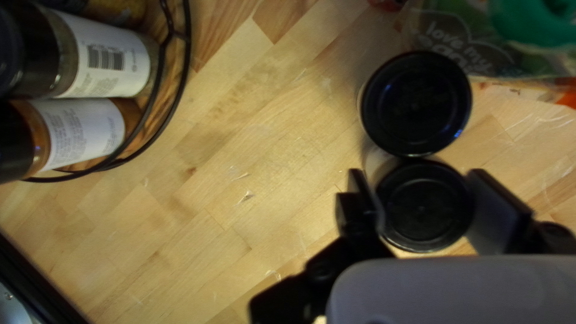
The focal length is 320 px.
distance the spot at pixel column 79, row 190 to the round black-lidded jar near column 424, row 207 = 0.303 meters
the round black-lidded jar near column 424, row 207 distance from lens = 0.142 meters
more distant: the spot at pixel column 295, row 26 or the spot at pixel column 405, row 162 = the spot at pixel column 295, row 26
